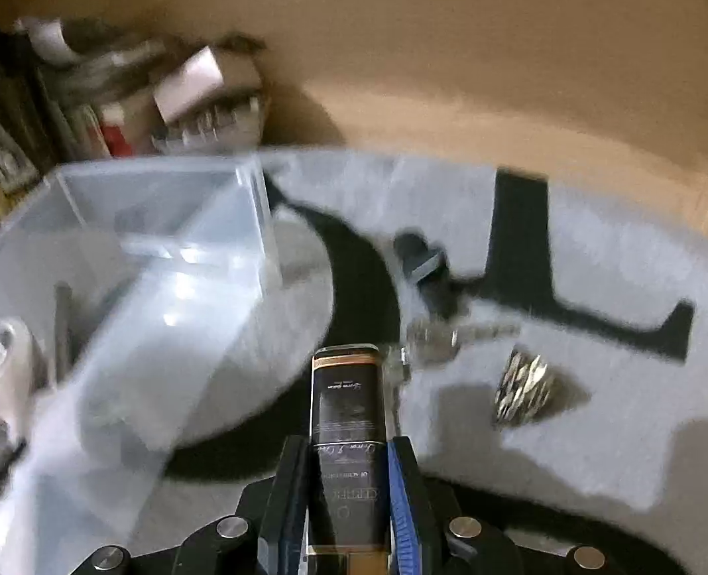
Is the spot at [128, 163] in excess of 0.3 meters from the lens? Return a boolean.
False

